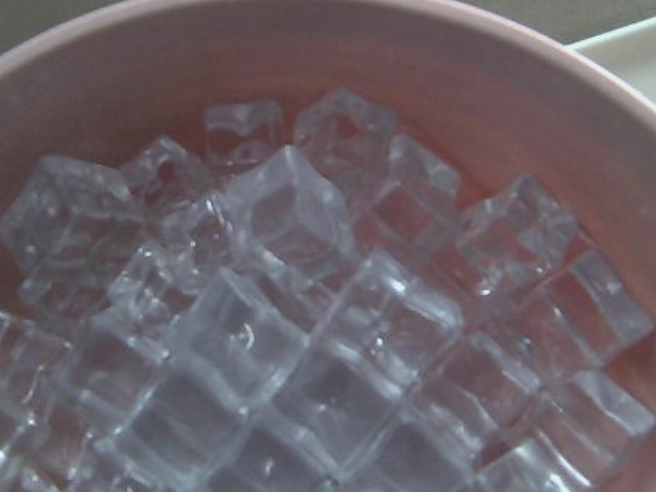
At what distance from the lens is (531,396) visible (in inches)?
6.70

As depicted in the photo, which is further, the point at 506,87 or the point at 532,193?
the point at 532,193

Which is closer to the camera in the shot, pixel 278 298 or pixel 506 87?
pixel 506 87

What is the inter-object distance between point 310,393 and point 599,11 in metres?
0.15

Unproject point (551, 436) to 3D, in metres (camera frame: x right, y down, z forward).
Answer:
(0.052, 0.044, 0.171)

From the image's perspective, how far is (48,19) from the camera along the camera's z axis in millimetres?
224

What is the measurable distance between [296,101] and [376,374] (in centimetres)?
6.5

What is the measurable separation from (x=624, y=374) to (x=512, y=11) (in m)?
0.12

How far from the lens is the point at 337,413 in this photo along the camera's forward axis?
0.534ft

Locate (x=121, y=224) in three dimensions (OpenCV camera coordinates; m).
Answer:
(-0.049, -0.005, 0.166)

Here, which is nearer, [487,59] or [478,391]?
[487,59]

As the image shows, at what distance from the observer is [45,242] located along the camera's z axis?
0.16m

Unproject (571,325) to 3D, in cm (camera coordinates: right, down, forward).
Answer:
(5.7, 1.8, 17.2)

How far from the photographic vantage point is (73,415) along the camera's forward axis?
0.546 ft

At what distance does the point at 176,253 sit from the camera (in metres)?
0.17

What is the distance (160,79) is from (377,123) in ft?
0.17

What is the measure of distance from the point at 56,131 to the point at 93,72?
0.02 metres

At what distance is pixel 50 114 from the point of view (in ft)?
0.46

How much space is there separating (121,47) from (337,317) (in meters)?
0.07

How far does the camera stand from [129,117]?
157 mm

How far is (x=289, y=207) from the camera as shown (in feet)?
0.53
